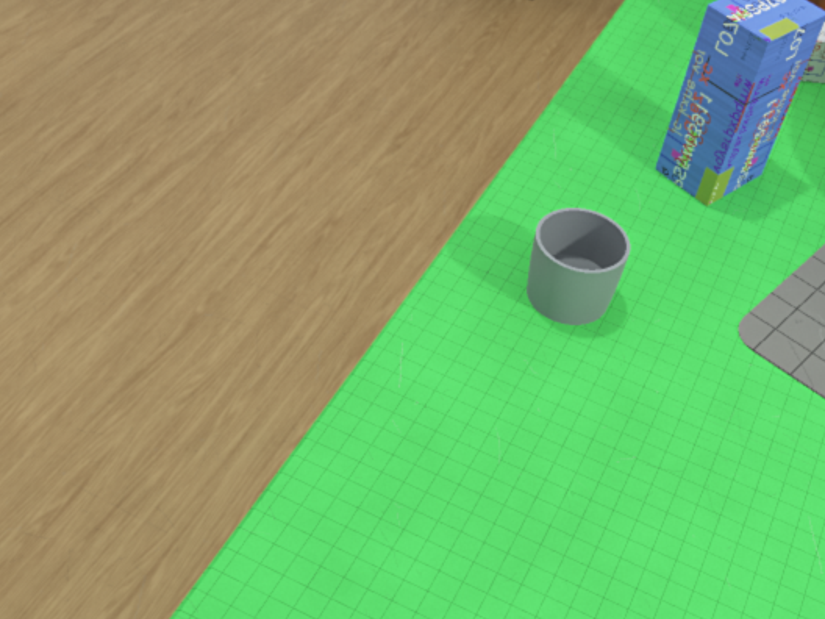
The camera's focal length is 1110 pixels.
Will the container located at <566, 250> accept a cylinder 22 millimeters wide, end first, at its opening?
yes
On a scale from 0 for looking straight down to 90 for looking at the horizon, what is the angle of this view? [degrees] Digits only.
45
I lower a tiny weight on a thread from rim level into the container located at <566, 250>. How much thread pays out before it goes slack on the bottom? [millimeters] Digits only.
22
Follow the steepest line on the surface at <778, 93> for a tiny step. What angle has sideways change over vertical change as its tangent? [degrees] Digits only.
0
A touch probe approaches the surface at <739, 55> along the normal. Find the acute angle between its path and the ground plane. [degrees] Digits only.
0
